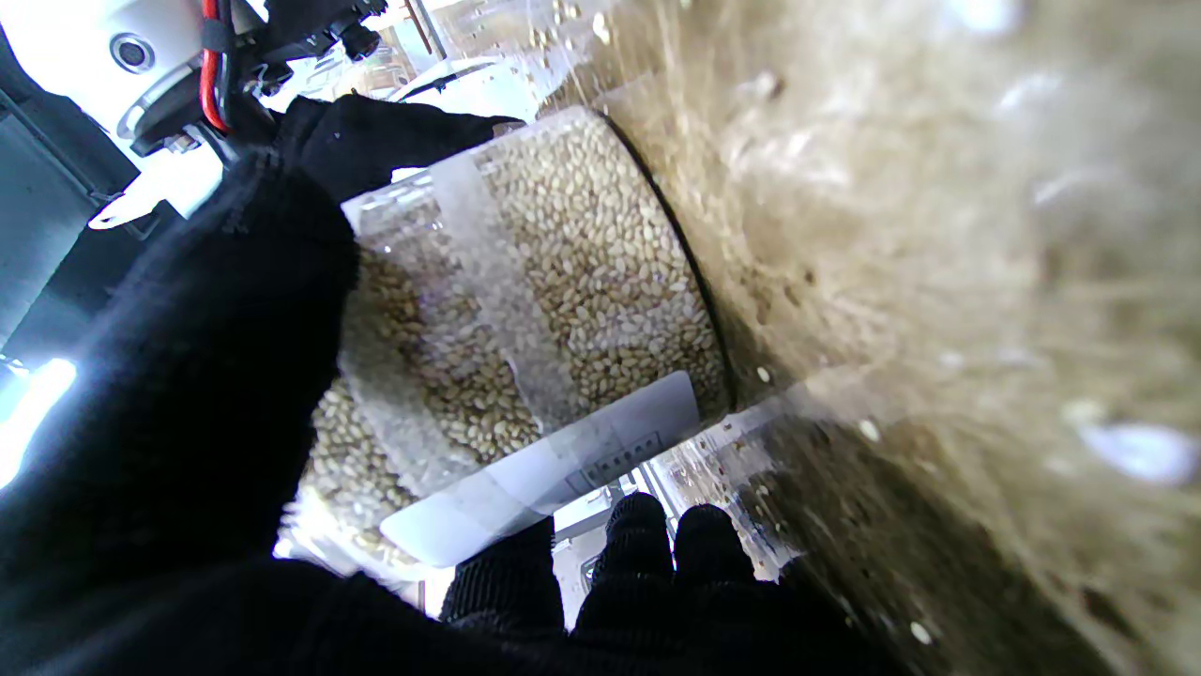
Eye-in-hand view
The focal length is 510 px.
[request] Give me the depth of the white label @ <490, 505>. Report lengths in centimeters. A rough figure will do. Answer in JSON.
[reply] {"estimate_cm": 8}
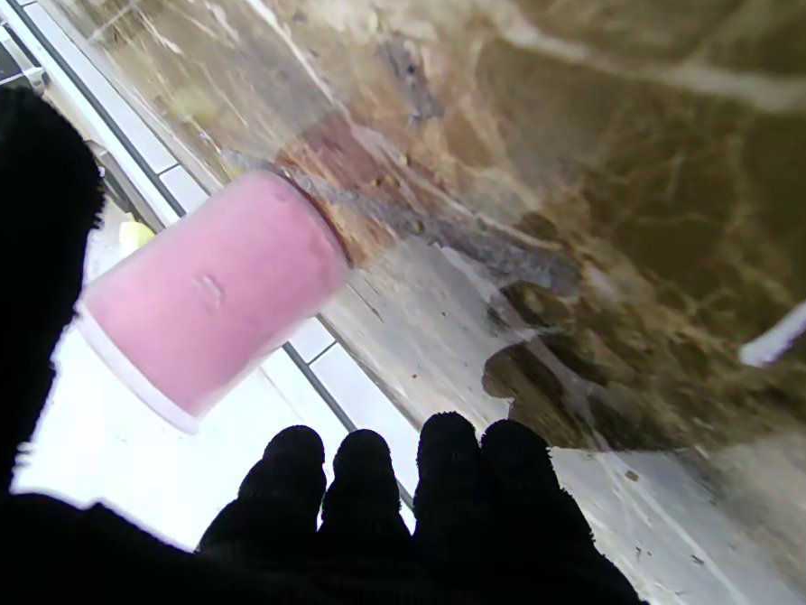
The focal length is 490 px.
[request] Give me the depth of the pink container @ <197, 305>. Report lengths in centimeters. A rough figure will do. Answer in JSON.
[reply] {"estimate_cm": 15}
